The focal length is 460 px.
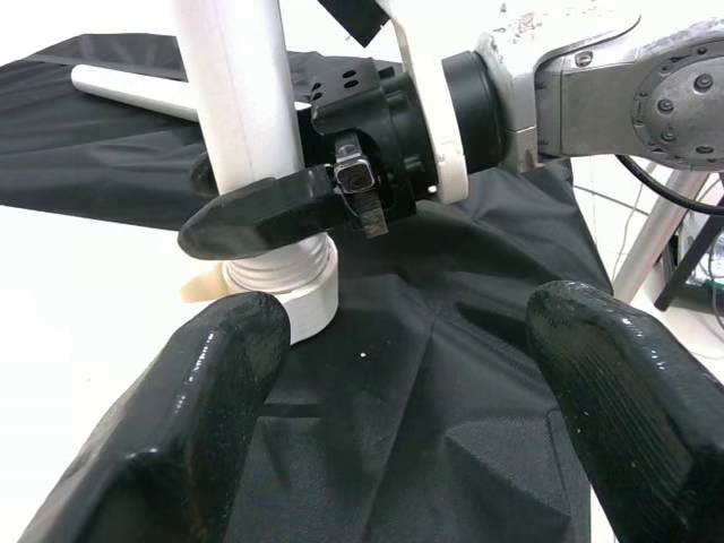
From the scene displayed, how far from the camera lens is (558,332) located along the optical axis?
8.8 centimetres

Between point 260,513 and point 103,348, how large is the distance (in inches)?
4.12

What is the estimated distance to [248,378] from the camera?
80 mm

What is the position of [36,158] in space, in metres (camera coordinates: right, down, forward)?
(-0.239, -0.080, 0.332)

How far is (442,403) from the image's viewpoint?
0.657ft

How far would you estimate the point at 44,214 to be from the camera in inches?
11.20

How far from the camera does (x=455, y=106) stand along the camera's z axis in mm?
163

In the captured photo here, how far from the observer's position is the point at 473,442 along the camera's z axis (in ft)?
0.613

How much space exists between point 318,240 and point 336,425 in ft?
0.260

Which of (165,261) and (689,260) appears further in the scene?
(689,260)

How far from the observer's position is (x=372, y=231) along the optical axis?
0.546 ft

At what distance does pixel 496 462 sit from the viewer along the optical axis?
181 millimetres

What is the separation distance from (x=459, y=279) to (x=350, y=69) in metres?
0.131

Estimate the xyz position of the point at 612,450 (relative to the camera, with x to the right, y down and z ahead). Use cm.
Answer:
(3.7, 2.7, 6.9)

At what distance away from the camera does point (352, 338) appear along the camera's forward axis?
22.7 centimetres

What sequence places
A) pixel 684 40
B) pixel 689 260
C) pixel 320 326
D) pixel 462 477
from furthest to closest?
pixel 689 260, pixel 320 326, pixel 462 477, pixel 684 40

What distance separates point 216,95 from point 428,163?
0.076 metres

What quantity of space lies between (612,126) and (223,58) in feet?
0.445

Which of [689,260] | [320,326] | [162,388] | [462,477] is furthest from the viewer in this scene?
[689,260]

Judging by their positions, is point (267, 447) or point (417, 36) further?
point (267, 447)

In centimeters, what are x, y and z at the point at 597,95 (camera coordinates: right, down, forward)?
(8.0, -6.0, 15.6)

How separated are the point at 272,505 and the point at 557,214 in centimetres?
24.5
